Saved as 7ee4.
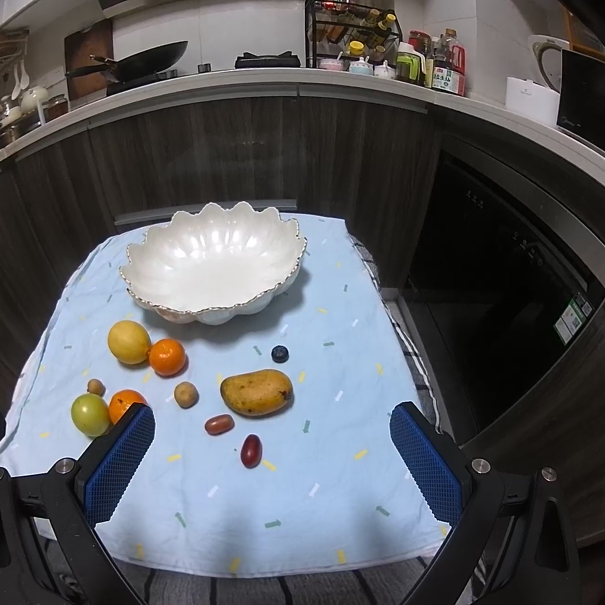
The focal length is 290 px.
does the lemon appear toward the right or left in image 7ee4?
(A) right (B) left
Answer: B
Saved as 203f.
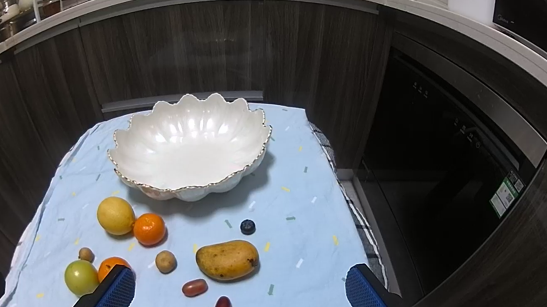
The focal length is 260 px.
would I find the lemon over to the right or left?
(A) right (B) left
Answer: B
